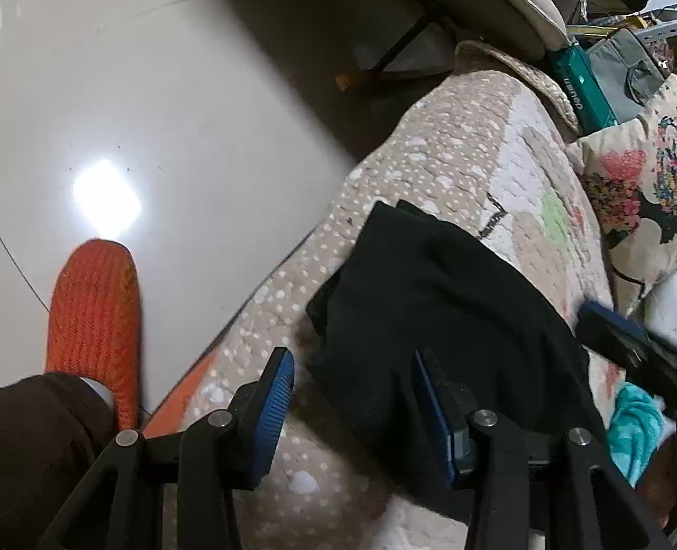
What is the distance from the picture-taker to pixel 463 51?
403 mm

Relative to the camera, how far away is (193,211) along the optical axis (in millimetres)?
437

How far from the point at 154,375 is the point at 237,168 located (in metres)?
0.34

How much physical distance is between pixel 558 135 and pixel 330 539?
579 mm

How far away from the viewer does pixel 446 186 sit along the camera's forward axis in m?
0.23

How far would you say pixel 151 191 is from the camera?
400 millimetres

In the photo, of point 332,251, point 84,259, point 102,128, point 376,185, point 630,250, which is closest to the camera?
point 332,251

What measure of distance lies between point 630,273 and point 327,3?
3.219 feet

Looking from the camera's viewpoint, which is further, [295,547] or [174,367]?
[174,367]

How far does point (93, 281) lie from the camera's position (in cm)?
29.0

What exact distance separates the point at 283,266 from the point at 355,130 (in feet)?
1.84

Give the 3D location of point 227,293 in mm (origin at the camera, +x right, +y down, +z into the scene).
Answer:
(-163, 27, 456)

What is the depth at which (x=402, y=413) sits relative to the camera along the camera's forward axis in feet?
0.41

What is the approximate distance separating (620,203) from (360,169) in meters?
0.47

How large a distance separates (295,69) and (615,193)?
2.142ft

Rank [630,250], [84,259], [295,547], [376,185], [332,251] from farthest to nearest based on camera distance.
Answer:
[630,250] > [84,259] > [376,185] > [332,251] > [295,547]

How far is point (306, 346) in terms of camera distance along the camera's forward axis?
15.9cm

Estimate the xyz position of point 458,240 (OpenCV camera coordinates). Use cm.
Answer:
(6.0, -1.7, 15.5)

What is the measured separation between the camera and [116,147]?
369 millimetres

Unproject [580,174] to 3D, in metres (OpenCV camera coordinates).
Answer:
(0.400, -0.166, 0.412)

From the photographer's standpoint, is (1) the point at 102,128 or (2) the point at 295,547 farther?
(1) the point at 102,128

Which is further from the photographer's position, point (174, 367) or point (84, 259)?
point (174, 367)

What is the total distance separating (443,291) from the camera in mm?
144
